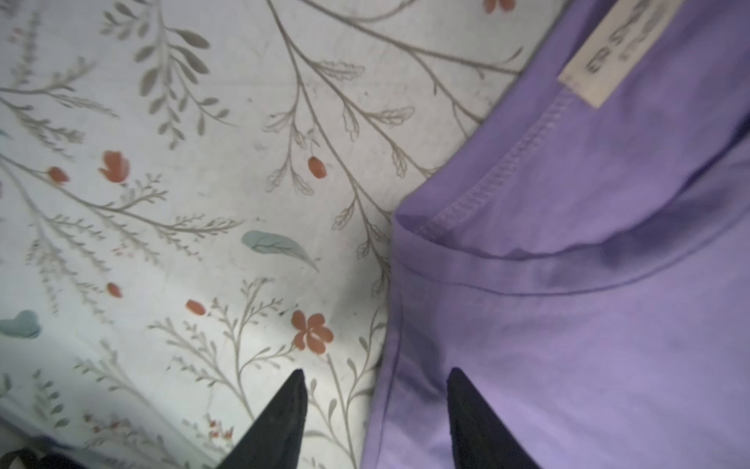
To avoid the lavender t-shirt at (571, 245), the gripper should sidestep left.
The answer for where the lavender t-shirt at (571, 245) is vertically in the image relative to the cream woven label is down.
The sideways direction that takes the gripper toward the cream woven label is right.
